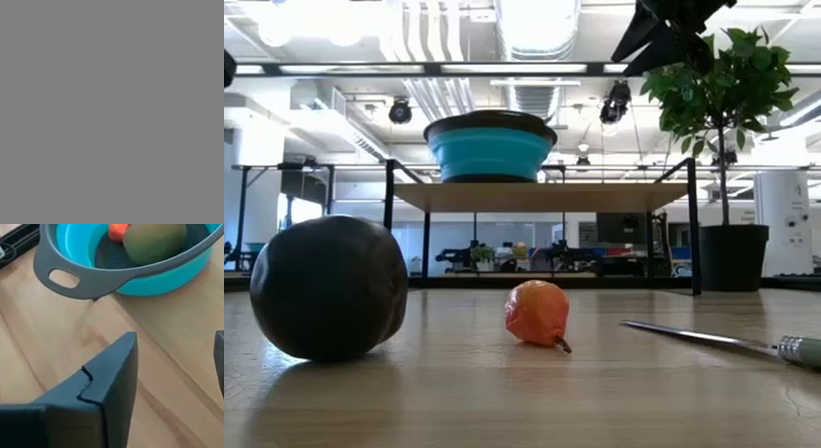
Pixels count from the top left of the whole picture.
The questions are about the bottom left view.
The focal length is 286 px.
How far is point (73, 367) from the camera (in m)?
0.445
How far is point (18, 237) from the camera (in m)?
0.648
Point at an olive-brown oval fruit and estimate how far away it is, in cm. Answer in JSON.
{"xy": [155, 236], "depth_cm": 28.9}
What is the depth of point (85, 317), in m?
0.497
